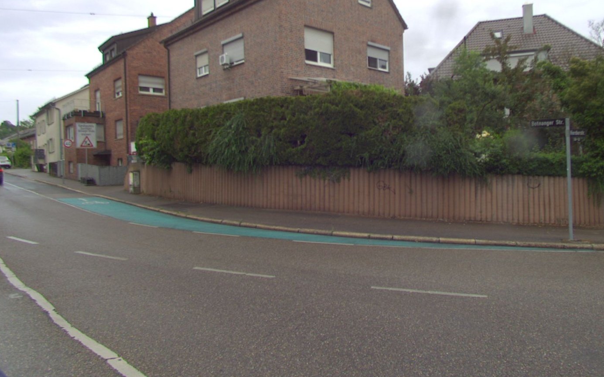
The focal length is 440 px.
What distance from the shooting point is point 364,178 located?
14.7 meters

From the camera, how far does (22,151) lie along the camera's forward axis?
64.7 m

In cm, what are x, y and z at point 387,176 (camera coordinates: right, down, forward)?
(289, -38, 1439)

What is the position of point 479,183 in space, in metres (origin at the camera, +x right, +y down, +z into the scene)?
(5.82, -0.16, 13.79)

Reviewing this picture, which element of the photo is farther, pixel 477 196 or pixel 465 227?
pixel 477 196

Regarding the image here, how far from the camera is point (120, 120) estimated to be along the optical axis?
31.7 metres

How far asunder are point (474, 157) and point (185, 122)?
440 inches

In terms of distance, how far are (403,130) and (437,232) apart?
12.8 ft

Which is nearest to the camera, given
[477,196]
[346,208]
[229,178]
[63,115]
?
[477,196]

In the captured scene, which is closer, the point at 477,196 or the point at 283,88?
the point at 477,196

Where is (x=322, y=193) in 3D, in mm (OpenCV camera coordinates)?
(744, 147, 15180)

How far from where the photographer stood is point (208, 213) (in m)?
15.5

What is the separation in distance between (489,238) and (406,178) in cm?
442

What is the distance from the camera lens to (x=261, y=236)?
1123cm

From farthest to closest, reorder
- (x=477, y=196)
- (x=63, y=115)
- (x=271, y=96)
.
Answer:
1. (x=63, y=115)
2. (x=271, y=96)
3. (x=477, y=196)

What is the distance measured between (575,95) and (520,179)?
3.01 metres

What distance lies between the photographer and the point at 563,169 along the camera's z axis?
533 inches

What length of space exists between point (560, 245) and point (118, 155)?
2976cm

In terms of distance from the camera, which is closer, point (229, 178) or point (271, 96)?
point (229, 178)

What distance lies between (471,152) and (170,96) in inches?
716

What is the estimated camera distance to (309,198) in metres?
15.4

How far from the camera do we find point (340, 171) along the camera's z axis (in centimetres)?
1484

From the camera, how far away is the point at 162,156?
65.8 feet
